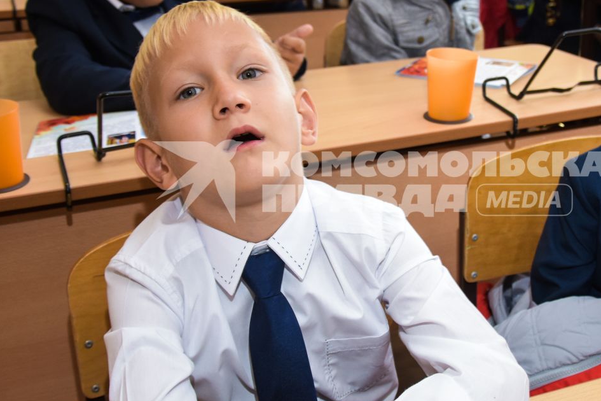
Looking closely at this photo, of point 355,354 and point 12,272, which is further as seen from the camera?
point 12,272

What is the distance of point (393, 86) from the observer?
1.87 m

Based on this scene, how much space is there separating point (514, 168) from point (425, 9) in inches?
40.8

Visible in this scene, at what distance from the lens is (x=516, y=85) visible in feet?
5.86

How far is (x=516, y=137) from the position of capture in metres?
1.68

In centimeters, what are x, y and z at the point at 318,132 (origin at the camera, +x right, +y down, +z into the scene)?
(4, -13, 161)

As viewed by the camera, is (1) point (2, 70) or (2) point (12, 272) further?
(1) point (2, 70)

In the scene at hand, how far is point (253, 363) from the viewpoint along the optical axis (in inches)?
38.5

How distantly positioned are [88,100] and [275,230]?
2.87ft

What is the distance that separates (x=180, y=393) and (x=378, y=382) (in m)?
0.39

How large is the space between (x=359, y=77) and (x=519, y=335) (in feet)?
3.06

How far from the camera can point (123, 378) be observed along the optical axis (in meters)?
0.81

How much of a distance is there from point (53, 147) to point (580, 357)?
1017 millimetres

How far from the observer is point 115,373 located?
0.82m

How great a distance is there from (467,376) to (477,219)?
597 millimetres

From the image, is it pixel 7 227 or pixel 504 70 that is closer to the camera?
pixel 7 227

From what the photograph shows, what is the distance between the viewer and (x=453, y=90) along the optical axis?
1578 millimetres

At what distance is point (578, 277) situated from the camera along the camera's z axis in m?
1.28

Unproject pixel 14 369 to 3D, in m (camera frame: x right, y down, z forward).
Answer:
(-0.50, 0.30, 1.53)

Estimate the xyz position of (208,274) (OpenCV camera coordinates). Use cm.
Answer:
(-10, 9, 97)

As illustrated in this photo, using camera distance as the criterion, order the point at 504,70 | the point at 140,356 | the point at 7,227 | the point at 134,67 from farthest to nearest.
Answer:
the point at 504,70 > the point at 7,227 > the point at 134,67 > the point at 140,356

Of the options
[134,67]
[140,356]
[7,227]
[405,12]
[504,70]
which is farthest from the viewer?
[405,12]

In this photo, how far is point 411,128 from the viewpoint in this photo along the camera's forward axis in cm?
160
